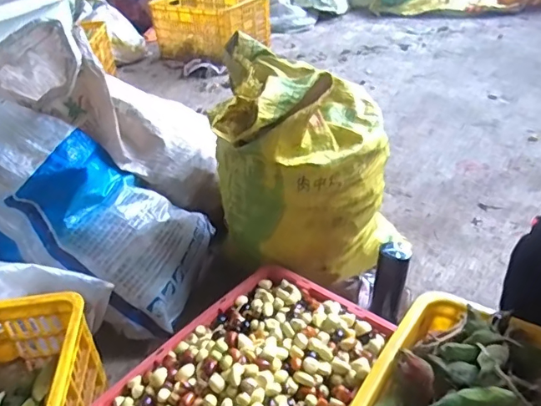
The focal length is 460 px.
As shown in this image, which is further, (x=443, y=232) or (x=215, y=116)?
(x=443, y=232)

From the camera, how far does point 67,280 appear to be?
0.923m

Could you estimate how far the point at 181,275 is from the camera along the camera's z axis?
3.500 ft

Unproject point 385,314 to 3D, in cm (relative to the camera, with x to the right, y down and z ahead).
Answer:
(25.0, 24.4, 103.6)

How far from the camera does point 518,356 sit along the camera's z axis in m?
0.666

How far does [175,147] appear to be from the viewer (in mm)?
1156

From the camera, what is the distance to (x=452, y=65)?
2.485 metres

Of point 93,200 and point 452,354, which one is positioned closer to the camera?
point 452,354

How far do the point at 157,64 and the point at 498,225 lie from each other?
2119mm

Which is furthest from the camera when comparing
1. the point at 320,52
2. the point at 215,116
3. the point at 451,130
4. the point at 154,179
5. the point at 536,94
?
the point at 320,52

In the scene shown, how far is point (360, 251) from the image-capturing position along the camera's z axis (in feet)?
3.737

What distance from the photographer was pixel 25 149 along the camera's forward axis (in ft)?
3.102

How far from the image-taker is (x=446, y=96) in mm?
2162

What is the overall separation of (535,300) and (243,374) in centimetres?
48.5

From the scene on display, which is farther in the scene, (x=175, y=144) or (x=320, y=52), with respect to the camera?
(x=320, y=52)

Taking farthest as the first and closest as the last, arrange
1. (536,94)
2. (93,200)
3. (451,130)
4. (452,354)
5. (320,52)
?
(320,52), (536,94), (451,130), (93,200), (452,354)

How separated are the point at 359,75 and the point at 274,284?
169.5 centimetres

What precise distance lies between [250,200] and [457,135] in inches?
45.24

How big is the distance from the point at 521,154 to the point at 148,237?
1.389 metres

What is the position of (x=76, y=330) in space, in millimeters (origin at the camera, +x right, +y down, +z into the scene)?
(-315, 206, 734)

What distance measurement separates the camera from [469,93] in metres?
2.167

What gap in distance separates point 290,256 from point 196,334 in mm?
286

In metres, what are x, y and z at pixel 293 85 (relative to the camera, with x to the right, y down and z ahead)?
(0.041, -0.211, 0.843)
